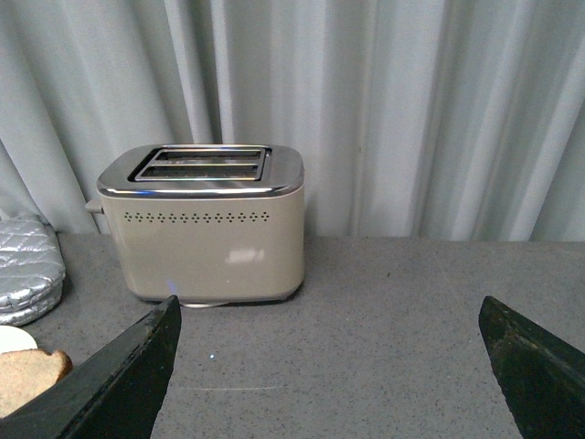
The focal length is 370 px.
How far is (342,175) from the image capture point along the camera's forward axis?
2.088 ft

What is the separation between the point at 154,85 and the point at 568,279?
0.700 meters

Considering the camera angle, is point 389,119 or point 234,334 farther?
point 389,119

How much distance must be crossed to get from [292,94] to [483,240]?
0.442 metres

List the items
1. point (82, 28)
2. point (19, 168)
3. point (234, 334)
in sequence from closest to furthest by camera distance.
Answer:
1. point (234, 334)
2. point (82, 28)
3. point (19, 168)

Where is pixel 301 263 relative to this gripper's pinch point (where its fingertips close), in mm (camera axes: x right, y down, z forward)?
(3, 32, 403)

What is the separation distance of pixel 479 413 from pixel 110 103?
0.626 meters

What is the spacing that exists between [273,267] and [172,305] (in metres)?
0.377

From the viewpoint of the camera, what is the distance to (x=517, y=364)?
84mm

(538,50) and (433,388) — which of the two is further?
(538,50)

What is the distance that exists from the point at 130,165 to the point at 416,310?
0.426 metres

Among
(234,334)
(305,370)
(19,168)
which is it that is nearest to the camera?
(305,370)

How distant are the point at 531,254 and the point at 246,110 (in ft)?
1.763

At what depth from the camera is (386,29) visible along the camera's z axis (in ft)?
1.724

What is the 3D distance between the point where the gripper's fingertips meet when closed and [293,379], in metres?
0.340

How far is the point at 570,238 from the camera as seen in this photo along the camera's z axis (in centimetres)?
66.4

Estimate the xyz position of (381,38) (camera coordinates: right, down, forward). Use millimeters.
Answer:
(131, -275, 536)

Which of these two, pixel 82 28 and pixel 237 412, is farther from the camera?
pixel 82 28

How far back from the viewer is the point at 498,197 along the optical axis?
646 mm

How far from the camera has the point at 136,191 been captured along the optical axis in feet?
1.338

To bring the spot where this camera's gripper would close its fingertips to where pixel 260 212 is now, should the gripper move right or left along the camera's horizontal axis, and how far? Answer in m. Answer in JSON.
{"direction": "left", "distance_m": 0.046}

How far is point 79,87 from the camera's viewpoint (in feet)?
1.877

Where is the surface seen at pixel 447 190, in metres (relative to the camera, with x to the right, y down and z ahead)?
(0.277, -0.060, 0.651)

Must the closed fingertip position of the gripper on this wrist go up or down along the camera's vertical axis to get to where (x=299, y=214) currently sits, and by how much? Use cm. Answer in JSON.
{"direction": "up", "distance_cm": 3.4}

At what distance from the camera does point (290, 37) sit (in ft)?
1.766

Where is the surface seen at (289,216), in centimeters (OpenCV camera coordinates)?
(-0.4, -0.9, 43.9)

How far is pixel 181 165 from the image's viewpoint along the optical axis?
46.3 centimetres
